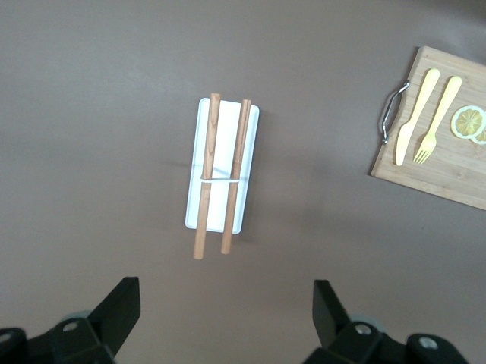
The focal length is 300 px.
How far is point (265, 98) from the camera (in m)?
0.52
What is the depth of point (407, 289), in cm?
61.4
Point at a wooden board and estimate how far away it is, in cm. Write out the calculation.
Position in the image: (447, 164)
Edges: (425, 191), (465, 59)
Apparent span = sqrt((465 - 425)^2 + (191 - 59)^2) = 138 px
True span ≈ 24.3 cm
Depth = focal length * true span / apparent span = 300 * 24.3 / 138 = 52.8 cm
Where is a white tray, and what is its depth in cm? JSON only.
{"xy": [224, 171], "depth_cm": 54.4}
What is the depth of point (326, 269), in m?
0.60
